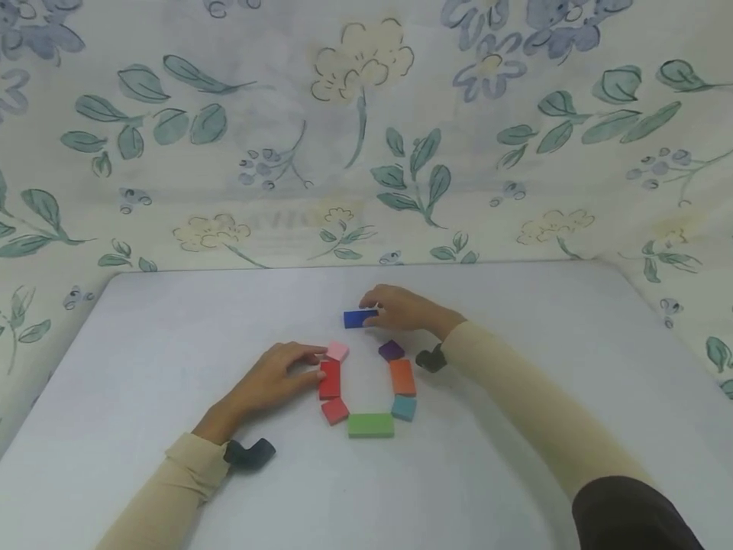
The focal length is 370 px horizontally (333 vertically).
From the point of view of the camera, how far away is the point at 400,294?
0.557m

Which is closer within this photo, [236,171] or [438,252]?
[236,171]

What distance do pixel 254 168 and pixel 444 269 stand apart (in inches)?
16.46

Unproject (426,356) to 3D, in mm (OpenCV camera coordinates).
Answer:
(86, 130, 539)

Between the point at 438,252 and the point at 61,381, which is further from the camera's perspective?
the point at 438,252

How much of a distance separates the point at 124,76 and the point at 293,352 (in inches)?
17.69

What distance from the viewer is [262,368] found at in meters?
0.499

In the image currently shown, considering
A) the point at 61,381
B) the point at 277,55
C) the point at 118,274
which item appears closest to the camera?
the point at 277,55

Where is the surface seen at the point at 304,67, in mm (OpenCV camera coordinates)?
(-77, -289, 459)

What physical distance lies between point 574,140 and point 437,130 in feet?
0.690

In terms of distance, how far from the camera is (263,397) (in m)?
0.480

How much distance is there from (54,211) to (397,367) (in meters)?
0.578

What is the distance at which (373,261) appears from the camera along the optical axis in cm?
73.5

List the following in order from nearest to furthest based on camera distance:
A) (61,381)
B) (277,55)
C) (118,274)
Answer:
(277,55)
(61,381)
(118,274)

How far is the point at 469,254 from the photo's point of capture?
74.0cm

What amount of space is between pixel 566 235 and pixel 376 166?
399 millimetres

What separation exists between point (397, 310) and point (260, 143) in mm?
338

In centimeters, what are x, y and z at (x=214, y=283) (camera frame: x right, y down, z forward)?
(-28.9, 1.7, 69.3)

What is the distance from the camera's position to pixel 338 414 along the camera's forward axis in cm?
51.1

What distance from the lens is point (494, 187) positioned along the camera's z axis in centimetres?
63.1

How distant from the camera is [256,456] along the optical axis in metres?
0.459

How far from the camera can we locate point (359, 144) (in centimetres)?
54.1

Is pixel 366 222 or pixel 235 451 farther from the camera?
pixel 366 222
